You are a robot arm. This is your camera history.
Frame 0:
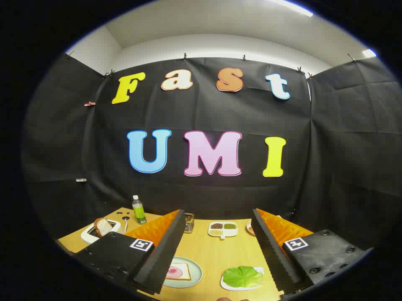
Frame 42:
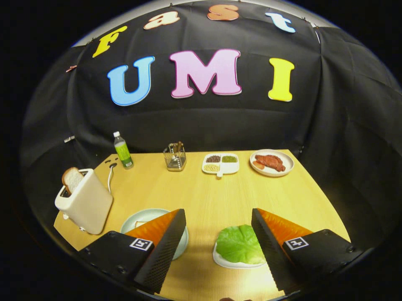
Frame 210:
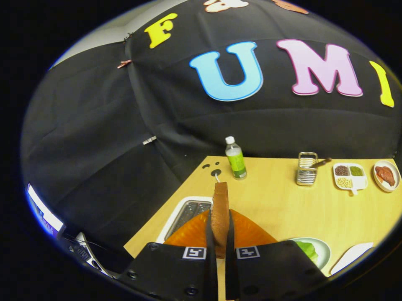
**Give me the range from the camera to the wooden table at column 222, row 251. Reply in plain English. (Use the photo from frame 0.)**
From the lens, the wooden table at column 222, row 251 is about 17.1 inches away.

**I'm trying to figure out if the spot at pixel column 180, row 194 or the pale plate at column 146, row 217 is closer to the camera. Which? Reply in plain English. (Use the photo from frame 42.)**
Of the spot at pixel column 180, row 194 and the pale plate at column 146, row 217, the shallower in depth is the pale plate at column 146, row 217.

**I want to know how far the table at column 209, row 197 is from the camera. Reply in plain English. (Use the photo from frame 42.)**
The distance from the camera to the table at column 209, row 197 is 17.0 inches.

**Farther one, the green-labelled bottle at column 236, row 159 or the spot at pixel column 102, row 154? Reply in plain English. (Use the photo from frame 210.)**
Depth comparison of the green-labelled bottle at column 236, row 159 and the spot at pixel column 102, row 154: the farther is the spot at pixel column 102, row 154.

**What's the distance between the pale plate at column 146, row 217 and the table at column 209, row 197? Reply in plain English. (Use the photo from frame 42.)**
The actual distance between the pale plate at column 146, row 217 and the table at column 209, row 197 is close to 8.7 inches.

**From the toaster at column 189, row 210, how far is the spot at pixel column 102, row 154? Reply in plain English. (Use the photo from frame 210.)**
As the crow flies, the toaster at column 189, row 210 to the spot at pixel column 102, row 154 is 29.0 inches.

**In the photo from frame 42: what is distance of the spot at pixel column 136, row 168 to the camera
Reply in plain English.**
The distance between the lens and the spot at pixel column 136, row 168 is 26.2 inches.

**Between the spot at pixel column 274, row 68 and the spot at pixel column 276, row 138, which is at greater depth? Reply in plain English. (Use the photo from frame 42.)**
Of the spot at pixel column 274, row 68 and the spot at pixel column 276, row 138, the more remote from the camera is the spot at pixel column 276, row 138.

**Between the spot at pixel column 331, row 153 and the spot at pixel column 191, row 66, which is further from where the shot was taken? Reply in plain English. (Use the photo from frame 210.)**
Measured from the camera, the farther of the spot at pixel column 191, row 66 and the spot at pixel column 331, row 153 is the spot at pixel column 191, row 66.

